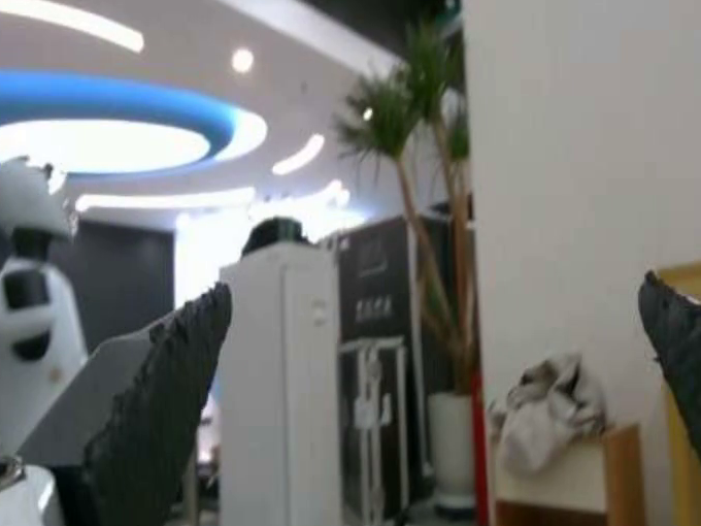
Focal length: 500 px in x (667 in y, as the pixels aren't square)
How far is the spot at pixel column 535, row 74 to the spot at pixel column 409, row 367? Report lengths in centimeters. 136.6 centimeters
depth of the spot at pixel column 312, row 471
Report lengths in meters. 2.120 meters
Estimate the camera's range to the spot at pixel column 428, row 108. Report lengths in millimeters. 3056 millimeters
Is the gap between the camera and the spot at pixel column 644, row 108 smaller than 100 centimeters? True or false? false
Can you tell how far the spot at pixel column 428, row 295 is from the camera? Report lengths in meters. 2.960 meters
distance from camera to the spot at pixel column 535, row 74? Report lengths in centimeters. 222.5 centimeters
